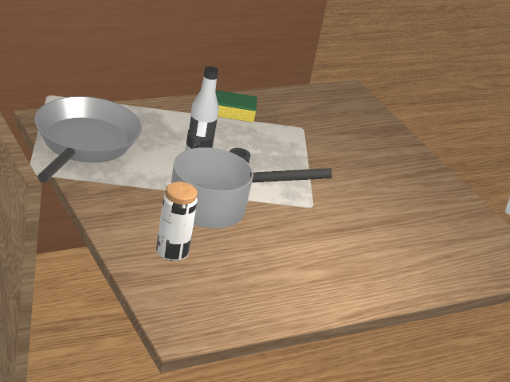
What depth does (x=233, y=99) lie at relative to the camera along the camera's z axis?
288.7 cm

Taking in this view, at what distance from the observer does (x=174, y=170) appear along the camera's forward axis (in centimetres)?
247.5

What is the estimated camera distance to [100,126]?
108.05 inches

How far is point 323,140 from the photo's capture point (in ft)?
9.422

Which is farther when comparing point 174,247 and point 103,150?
point 103,150

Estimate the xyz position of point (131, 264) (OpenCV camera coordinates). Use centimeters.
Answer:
(-24.2, 14.5, 233.6)

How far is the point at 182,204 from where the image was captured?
90.14 inches

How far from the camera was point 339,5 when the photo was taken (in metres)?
5.144

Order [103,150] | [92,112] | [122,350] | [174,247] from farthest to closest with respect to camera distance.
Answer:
[122,350] > [92,112] > [103,150] > [174,247]

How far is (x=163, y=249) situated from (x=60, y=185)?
32.0cm

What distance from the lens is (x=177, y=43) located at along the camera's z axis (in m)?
3.144

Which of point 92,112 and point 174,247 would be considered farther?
point 92,112

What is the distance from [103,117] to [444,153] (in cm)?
175.4

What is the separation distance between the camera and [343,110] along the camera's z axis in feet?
9.905

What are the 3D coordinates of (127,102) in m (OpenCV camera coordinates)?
(-0.307, -0.215, 2.873)

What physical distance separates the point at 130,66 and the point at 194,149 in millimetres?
643

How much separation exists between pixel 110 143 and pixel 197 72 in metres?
0.602
